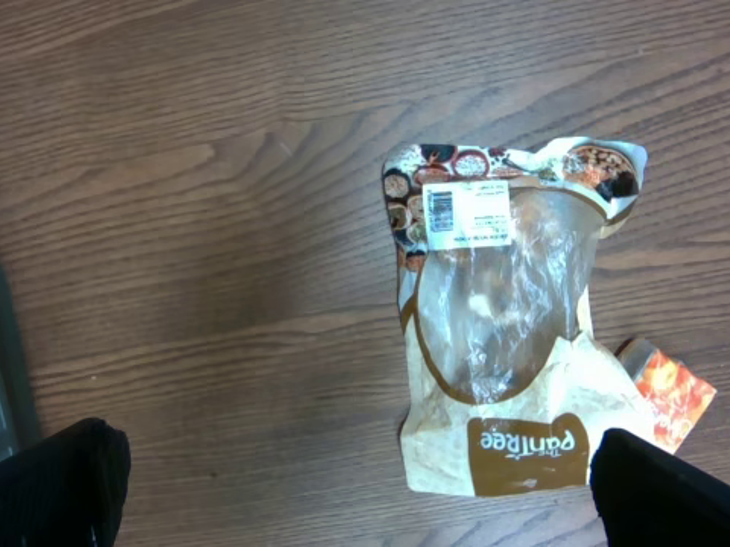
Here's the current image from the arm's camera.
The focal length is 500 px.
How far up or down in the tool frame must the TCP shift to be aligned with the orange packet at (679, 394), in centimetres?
12.2 centimetres down.
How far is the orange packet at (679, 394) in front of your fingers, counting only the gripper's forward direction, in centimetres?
Approximately 16.3 centimetres.
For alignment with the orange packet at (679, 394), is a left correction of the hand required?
No.
